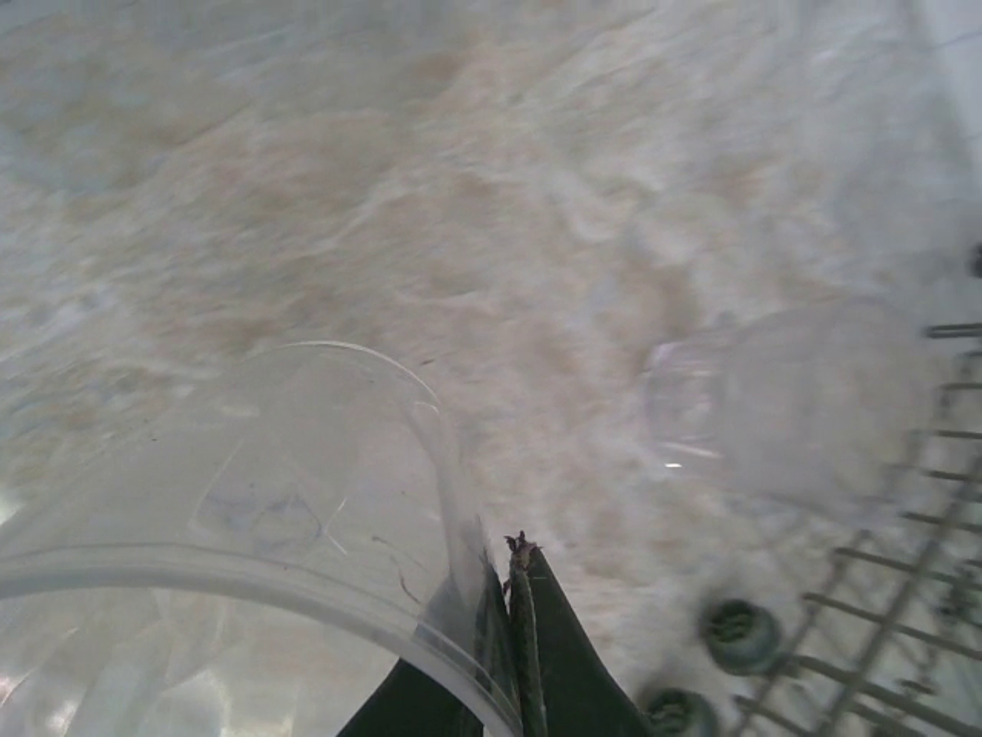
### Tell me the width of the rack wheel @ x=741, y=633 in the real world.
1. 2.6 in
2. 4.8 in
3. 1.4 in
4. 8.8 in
3.

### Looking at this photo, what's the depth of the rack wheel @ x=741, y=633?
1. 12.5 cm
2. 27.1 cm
2.

